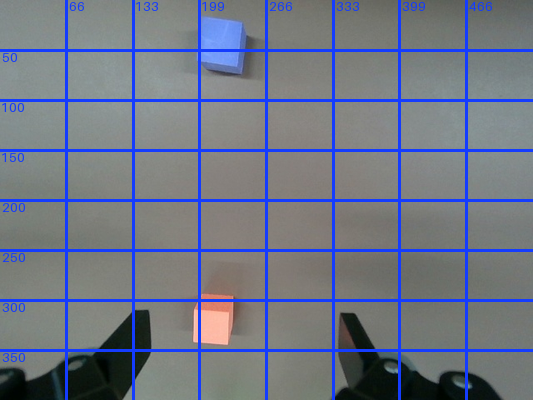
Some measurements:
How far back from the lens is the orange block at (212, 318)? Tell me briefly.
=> The depth is 54.4 cm.
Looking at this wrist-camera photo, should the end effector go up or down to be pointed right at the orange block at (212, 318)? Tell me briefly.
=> That's a move down.
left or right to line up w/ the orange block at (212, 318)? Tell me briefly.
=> Looks like left.
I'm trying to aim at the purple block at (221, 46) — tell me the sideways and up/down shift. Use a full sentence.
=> Move 5.3 cm to the left and 24.3 cm up to align with the purple block at (221, 46).
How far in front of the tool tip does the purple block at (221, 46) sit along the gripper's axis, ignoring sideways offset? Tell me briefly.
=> 32.0 cm from the fingertips.
